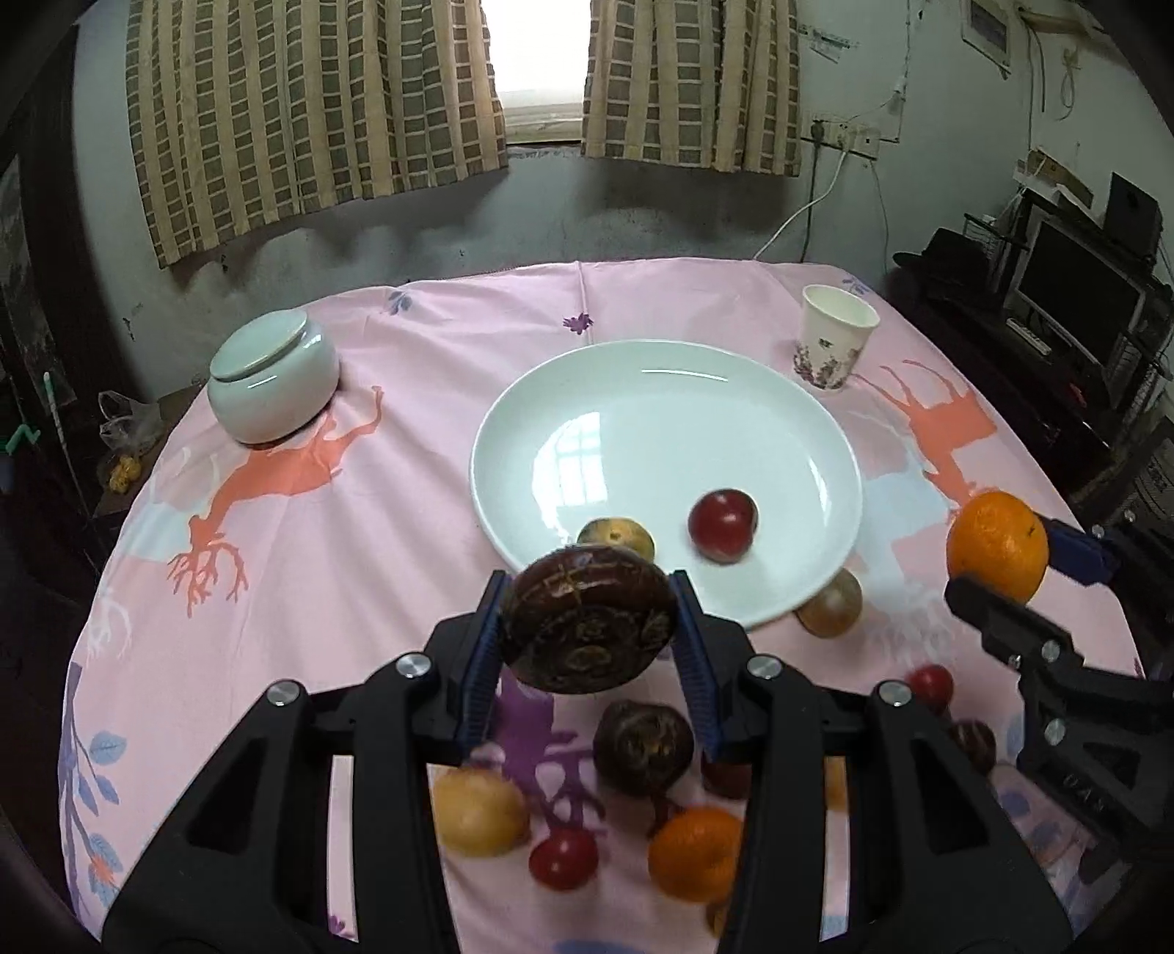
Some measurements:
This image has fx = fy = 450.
Jaw opening for the red fruit at [723, 525]? Answer in a sentence.
Answer:
The real-world width of the red fruit at [723, 525] is close to 3.8 cm.
What's farther from the viewpoint: the dark brown round fruit at [588, 621] or the white plate at [793, 410]? Answer in a sentence.
Answer:
From the camera's viewpoint, the farther of the dark brown round fruit at [588, 621] and the white plate at [793, 410] is the white plate.
Tell me: the red fruit at [723, 525] or the paper cup at [833, 344], which is nearer the camera? Answer in a sentence.
Answer:
Depth-wise, of the red fruit at [723, 525] and the paper cup at [833, 344], the nearer is the red fruit.
